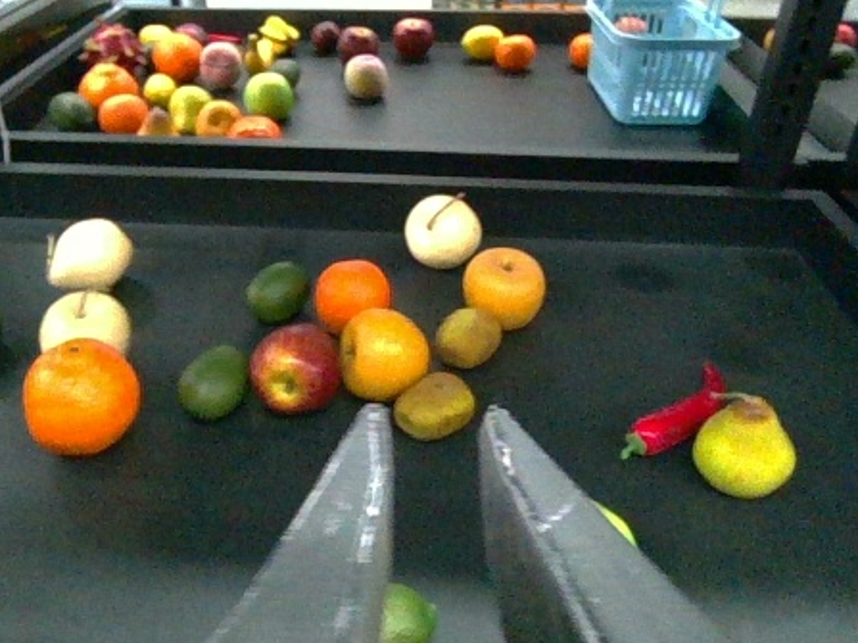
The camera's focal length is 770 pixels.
### How far forward is the lime at pixel (404,630), measured from the fingertips along where the gripper points? Reply in plain English.
22.0 cm more.

### In the end effector frame, what up/down move lines me up with the lime at pixel (404,630)? Reply in plain English.
Move 36.4 cm down.

